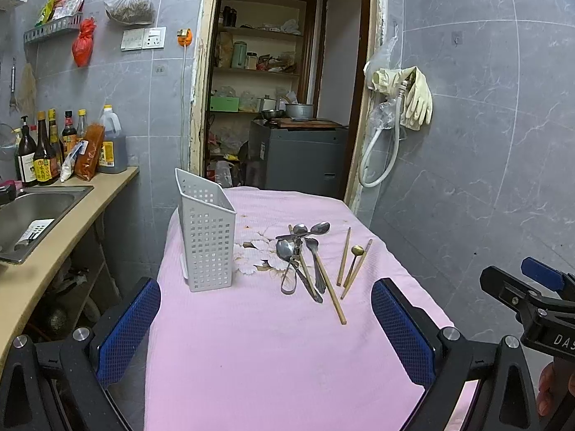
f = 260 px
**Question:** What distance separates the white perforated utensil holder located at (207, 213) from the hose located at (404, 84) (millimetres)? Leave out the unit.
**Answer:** 887

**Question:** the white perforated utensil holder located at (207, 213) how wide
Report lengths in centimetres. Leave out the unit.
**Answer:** 7.3

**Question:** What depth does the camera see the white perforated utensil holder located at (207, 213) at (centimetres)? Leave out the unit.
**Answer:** 32.9

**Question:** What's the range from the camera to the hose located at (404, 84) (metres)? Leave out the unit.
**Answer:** 0.777

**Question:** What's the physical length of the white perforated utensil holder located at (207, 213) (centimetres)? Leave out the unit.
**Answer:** 18.5

